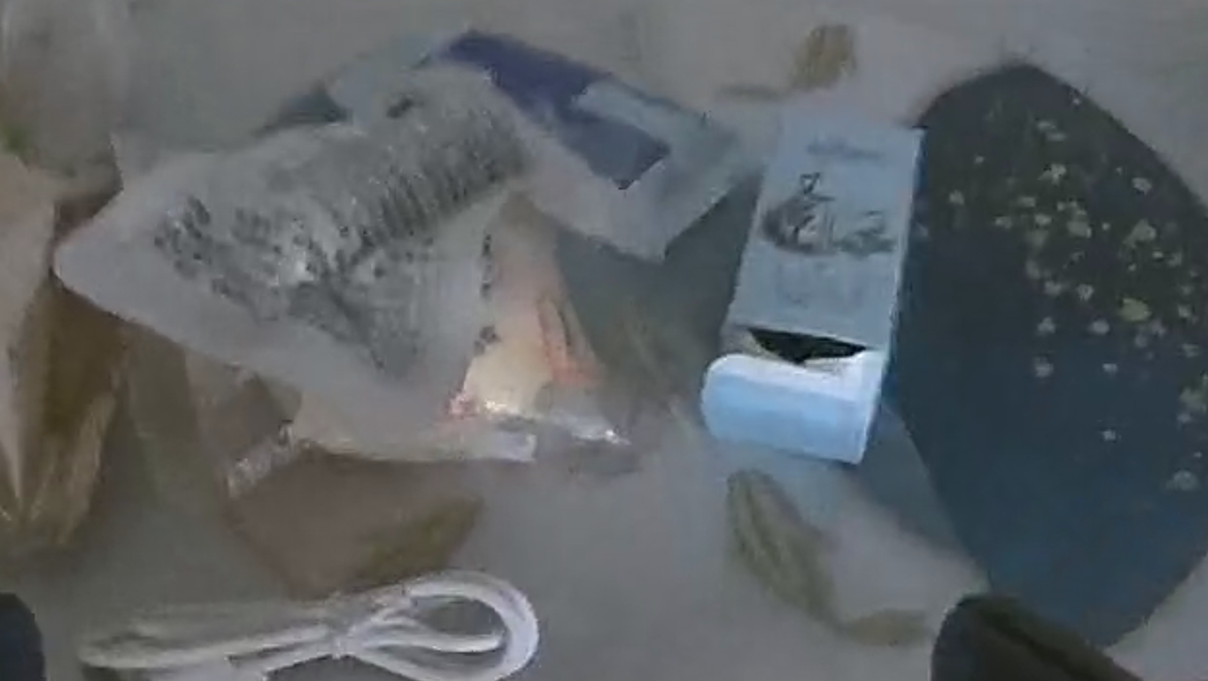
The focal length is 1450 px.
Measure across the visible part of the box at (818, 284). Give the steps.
Actual span: about 3.1 cm
Edges: (740, 268), (899, 302)
Span in pixels = sqrt((899 - 740)^2 + (302 - 268)^2) = 163 px
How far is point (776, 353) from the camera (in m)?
0.259
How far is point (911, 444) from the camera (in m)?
0.277
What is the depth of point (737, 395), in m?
0.253
